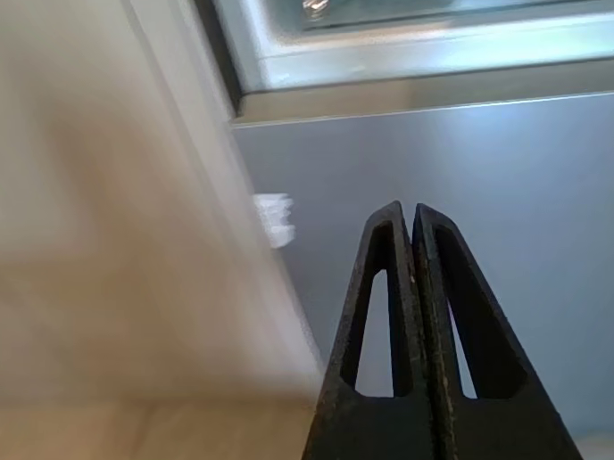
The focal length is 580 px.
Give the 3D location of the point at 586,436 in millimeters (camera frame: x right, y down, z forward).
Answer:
(530, 390, 1051)

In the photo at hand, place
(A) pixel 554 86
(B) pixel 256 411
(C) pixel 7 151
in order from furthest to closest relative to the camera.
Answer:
1. (B) pixel 256 411
2. (C) pixel 7 151
3. (A) pixel 554 86

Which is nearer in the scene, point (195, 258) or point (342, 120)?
point (342, 120)

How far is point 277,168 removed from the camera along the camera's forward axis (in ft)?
2.249

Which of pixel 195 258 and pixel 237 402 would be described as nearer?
pixel 195 258

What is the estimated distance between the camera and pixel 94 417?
1354 mm

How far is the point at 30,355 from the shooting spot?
48.38 inches

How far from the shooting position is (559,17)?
0.584 m

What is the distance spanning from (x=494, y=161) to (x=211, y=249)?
0.471m

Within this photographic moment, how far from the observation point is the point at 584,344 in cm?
84.9

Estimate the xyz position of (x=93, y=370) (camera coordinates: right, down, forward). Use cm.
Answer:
(-43.4, 28.8, 124.6)

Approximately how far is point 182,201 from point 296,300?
218mm

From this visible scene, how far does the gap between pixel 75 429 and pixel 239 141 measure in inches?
38.43

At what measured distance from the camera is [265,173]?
0.693 metres

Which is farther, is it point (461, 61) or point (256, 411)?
point (256, 411)

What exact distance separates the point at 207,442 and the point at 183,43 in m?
0.871

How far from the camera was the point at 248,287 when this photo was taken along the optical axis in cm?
98.2

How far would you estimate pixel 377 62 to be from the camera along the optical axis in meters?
0.644

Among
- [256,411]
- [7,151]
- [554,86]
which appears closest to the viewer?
[554,86]

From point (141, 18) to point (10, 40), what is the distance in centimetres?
16.5

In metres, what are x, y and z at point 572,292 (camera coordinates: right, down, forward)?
(0.368, 0.086, 0.772)

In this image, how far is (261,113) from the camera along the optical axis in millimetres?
657

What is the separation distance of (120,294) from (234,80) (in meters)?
0.490
